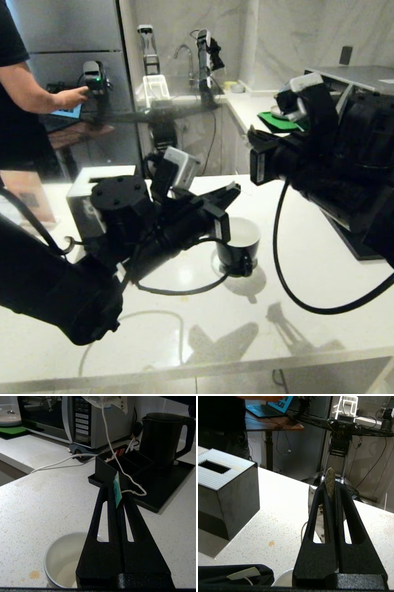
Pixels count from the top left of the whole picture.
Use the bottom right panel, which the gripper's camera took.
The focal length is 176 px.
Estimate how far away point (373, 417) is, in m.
1.679
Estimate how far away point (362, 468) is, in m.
1.606
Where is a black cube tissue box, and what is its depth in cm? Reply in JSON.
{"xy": [213, 491], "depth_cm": 33.4}
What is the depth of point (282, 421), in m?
1.329
